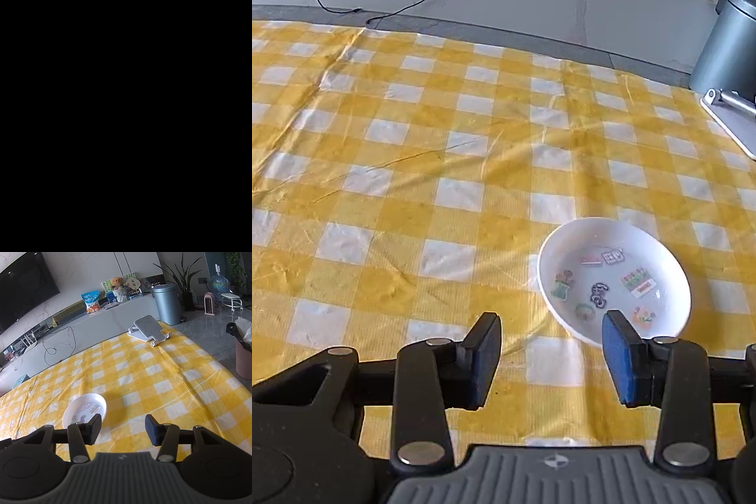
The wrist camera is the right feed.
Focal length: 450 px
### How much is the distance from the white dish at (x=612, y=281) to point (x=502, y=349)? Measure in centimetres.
8.2 cm.

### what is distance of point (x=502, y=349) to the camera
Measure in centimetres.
22.9 cm.

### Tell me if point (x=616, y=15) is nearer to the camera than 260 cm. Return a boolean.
True

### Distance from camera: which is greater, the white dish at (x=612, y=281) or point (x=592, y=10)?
Point (x=592, y=10).

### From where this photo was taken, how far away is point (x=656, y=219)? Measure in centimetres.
31.3 cm.

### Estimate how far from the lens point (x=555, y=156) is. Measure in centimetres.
33.6 cm.

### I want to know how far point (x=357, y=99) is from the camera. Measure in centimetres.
34.0 cm.

